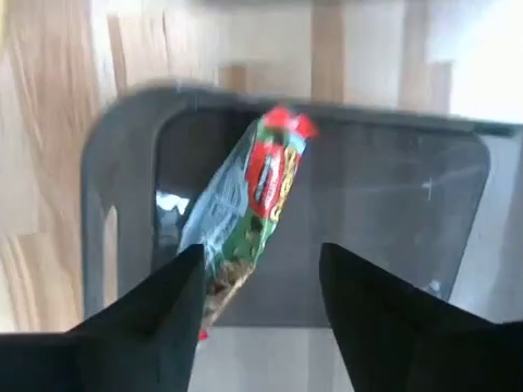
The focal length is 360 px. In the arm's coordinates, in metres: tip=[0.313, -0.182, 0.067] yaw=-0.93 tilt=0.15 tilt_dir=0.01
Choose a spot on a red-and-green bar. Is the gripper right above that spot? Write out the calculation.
Red-and-green bar: pixel (251, 207)
Going straight down, the gripper lands at: (241, 217)
Error right in the image ≈ 0.004 m
Error up in the image ≈ 0.004 m
Image right, in the arm's axes = (cos(yaw), sin(yaw)) = (cos(-0.93), sin(-0.93)) = (0.598, -0.802)
Image up, in the arm's axes = (-sin(yaw), cos(yaw)) = (0.802, 0.598)
Move = error right · image right + error up · image up = 0.004 · (0.598, -0.802) + 0.004 · (0.802, 0.598) = (0.006, -0.001) m
Target = tip + move = (0.313, -0.182) + (0.006, -0.001) = (0.319, -0.183) m
Length of the move = √(0.006² + (-0.001)²) = 0.006 m
Lined up (within 0.02 m)? 0.006 < 0.02, so yes
